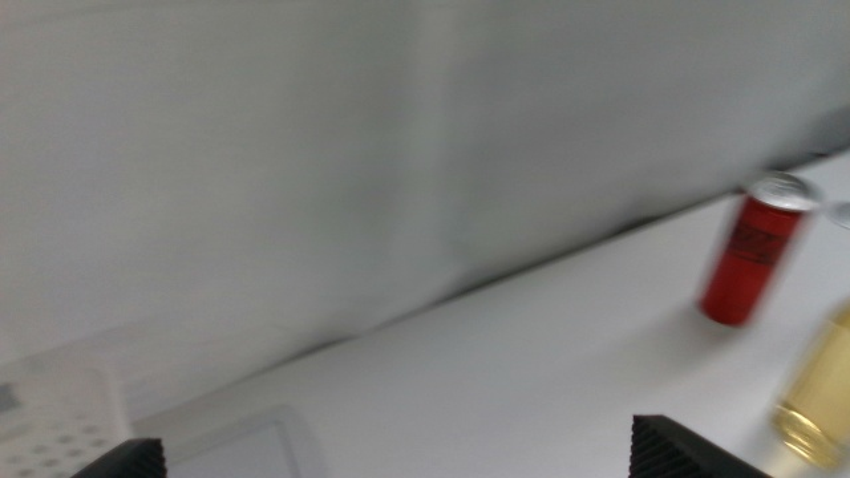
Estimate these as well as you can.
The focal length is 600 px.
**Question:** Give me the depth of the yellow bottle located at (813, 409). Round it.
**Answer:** That's 45 cm.

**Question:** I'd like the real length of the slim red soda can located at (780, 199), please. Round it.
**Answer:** 14 cm.

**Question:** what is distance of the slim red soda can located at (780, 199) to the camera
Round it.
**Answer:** Its depth is about 49 cm.

